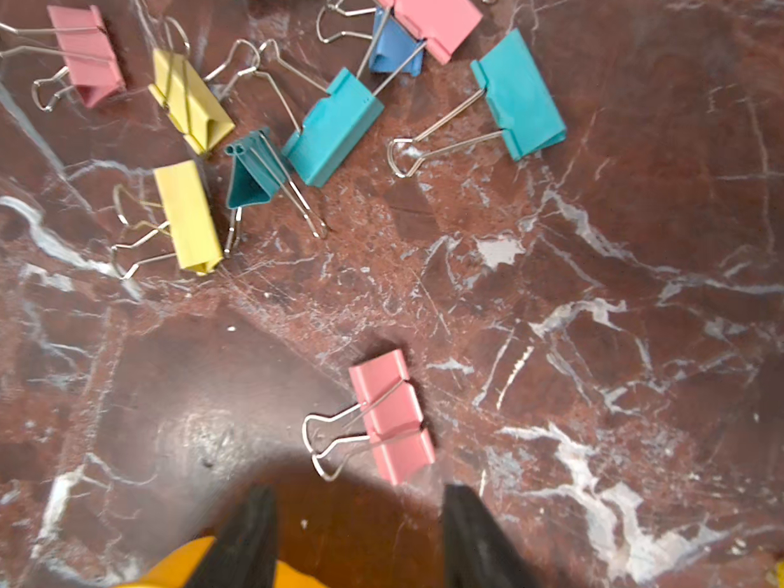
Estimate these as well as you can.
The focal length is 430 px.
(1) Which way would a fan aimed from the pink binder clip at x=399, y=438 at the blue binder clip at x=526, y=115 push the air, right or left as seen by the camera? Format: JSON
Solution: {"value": "right"}
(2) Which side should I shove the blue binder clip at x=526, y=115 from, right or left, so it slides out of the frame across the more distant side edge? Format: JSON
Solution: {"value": "right"}
